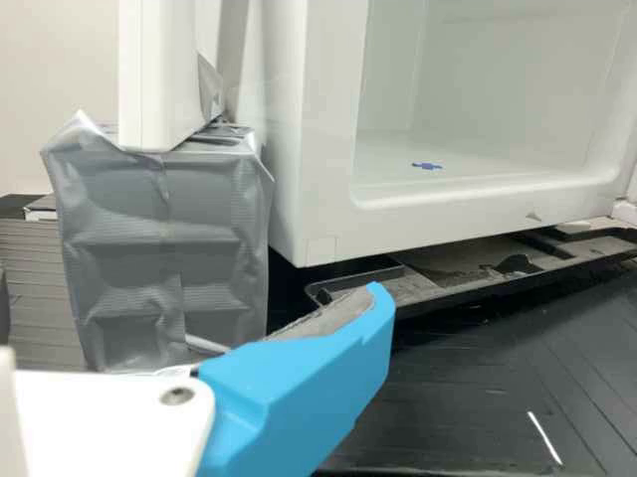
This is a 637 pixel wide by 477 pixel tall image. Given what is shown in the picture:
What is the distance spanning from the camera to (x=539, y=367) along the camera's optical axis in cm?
23.3

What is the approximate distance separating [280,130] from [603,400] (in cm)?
20.8

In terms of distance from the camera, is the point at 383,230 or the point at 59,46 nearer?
the point at 383,230

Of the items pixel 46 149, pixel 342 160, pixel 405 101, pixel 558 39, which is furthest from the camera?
pixel 405 101

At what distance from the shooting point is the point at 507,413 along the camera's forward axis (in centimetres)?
20.0

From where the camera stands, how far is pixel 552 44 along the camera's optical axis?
0.403 metres

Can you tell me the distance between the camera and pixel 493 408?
0.203 meters

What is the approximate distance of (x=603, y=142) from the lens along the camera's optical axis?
370mm

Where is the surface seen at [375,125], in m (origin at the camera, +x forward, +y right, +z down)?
(0.531, 0.065, -0.139)

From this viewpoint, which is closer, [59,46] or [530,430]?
[530,430]

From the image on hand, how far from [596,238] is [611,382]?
183mm

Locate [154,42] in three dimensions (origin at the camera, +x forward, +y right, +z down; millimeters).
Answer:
(163, -62, -73)

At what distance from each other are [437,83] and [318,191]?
0.353 metres

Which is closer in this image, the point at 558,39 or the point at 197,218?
the point at 197,218

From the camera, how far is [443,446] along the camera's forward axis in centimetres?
18.2

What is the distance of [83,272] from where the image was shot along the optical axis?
7.65 inches

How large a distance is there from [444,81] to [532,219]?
0.815ft

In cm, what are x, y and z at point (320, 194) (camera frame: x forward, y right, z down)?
(23.2, -0.1, -2.4)

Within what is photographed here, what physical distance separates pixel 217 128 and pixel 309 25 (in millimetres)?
75

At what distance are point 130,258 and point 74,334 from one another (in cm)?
9.4

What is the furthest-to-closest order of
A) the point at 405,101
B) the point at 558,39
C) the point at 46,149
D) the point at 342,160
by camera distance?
the point at 405,101, the point at 558,39, the point at 342,160, the point at 46,149

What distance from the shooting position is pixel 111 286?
0.200 meters

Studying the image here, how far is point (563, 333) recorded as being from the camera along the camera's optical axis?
10.45 inches
